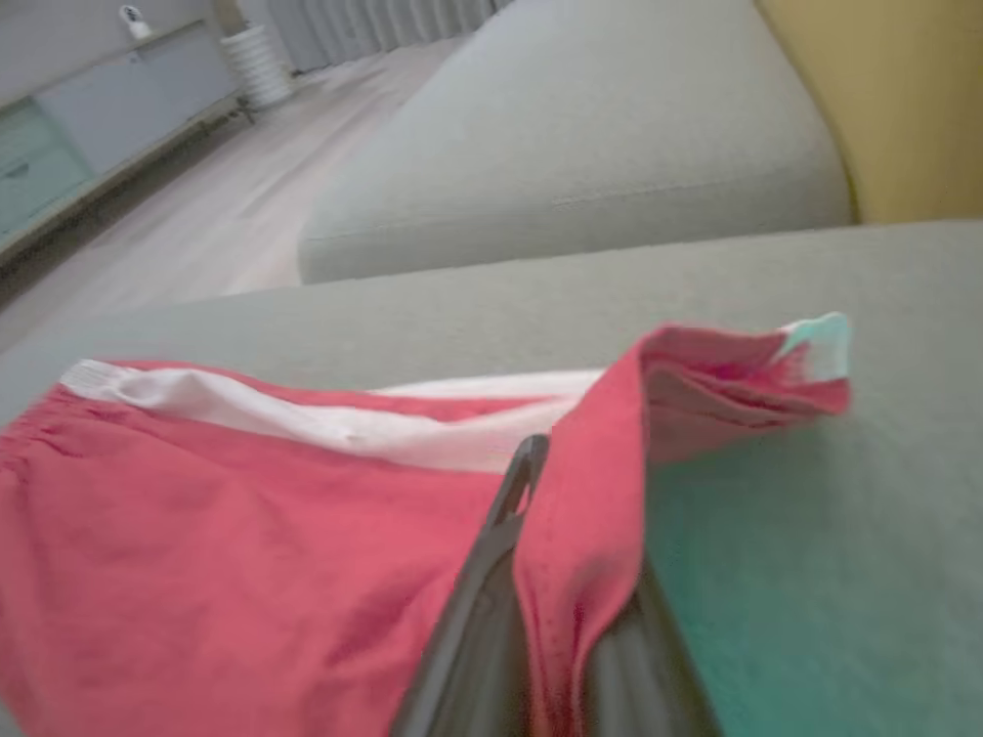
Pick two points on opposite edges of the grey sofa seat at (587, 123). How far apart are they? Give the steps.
Real size ≈ 49.0 cm
Endpoints: (364, 148), (809, 99)
Apparent size = √((809 - 364)² + (148 - 99)²) = 448 px
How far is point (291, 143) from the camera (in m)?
2.153
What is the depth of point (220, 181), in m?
2.019
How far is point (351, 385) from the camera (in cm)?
24.6
